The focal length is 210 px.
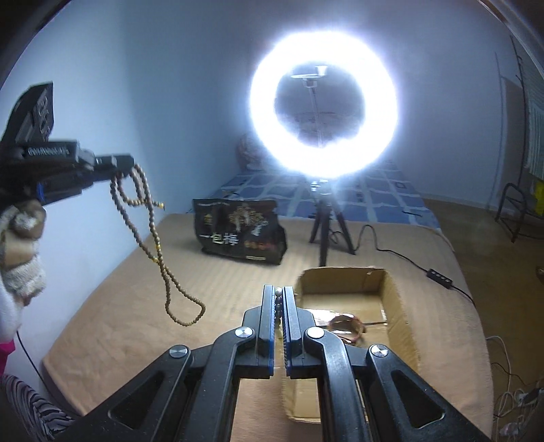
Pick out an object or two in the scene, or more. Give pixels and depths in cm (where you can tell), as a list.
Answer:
- reddish bangle [345, 323]
- cardboard box [394, 296]: 29.9 cm
- long necklace [153, 238]
- small dark bead strand [278, 303]

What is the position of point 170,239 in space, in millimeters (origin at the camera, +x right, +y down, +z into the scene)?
(-341, 11, 633)

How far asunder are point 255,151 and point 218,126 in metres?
0.274

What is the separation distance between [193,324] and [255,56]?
169.1 cm

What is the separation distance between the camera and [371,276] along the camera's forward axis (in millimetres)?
357

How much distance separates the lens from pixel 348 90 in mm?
264

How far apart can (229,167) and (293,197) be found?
534 millimetres

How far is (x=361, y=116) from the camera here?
27.9cm

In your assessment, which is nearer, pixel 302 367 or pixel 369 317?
pixel 302 367

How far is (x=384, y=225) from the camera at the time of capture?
581 millimetres

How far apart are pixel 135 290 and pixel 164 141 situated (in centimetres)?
56.8

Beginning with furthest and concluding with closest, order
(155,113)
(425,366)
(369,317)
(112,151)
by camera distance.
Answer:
(155,113), (112,151), (369,317), (425,366)

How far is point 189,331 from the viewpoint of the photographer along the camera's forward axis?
1.142ft

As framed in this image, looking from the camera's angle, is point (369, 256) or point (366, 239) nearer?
point (369, 256)

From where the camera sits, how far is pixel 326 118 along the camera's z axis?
0.319 meters

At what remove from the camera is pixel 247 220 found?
47.6 centimetres

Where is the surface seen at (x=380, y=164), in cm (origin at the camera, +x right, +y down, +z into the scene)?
(70.2, -47.7, 119.9)

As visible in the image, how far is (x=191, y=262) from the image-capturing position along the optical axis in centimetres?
52.6
